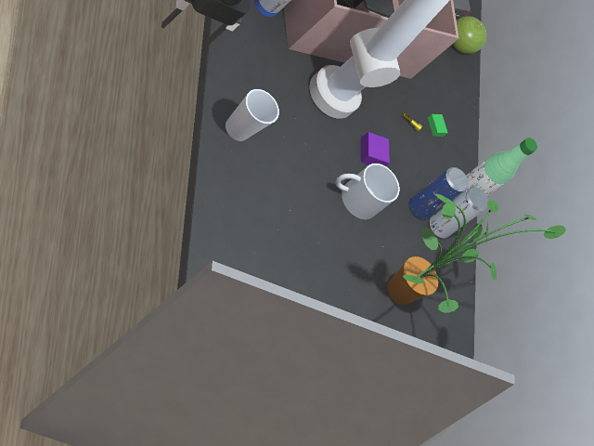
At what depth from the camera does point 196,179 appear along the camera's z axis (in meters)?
4.47

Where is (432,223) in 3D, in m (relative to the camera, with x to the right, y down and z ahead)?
(0.269, 0.001, 4.738)

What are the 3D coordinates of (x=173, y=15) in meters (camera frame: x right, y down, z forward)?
(-0.225, -0.377, 4.327)

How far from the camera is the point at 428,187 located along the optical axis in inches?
184.87

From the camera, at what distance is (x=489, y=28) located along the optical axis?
569.0 centimetres

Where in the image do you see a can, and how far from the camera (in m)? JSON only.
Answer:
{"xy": [471, 206], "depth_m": 4.650}

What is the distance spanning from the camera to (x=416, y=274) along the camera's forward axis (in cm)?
456.7

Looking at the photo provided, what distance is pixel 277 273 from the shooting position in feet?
14.68

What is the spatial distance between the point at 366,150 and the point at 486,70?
990mm

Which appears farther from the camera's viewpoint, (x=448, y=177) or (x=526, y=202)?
(x=526, y=202)

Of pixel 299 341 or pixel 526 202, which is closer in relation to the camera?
pixel 299 341

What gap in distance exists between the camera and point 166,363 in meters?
4.53

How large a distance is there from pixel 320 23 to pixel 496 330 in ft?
2.94

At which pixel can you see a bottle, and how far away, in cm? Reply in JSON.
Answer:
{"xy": [499, 167], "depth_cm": 471.0}

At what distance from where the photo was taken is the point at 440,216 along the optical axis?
471.7cm

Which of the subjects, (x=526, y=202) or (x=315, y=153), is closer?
(x=315, y=153)

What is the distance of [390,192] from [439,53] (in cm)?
34.8

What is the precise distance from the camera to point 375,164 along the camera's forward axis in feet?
15.20

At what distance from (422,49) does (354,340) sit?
707 millimetres
